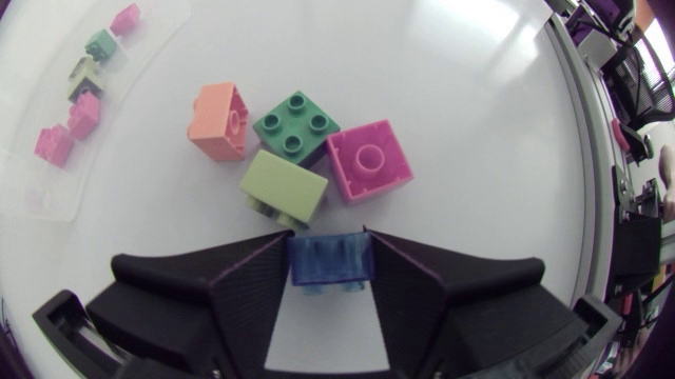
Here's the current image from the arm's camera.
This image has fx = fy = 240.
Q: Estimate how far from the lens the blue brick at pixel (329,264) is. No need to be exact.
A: 83 mm.
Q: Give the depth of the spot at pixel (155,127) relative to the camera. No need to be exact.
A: 133 mm.
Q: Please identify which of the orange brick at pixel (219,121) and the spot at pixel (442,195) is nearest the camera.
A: The orange brick at pixel (219,121).
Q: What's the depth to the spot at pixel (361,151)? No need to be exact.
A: 108 mm.
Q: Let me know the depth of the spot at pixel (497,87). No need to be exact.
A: 149 mm.
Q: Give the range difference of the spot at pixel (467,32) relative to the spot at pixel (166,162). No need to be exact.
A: 43 mm.
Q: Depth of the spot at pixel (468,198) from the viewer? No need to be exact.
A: 123 mm.
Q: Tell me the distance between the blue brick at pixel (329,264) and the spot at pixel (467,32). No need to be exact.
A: 229 mm.
